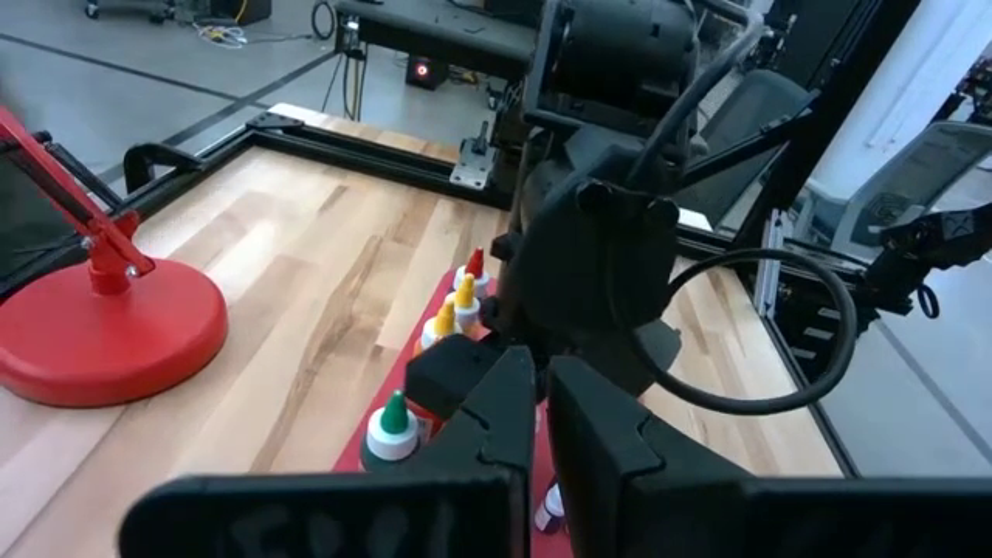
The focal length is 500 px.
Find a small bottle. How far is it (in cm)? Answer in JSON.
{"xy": [391, 442], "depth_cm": 26.6}
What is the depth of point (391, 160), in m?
0.74
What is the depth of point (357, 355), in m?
0.44
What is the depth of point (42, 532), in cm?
27.8
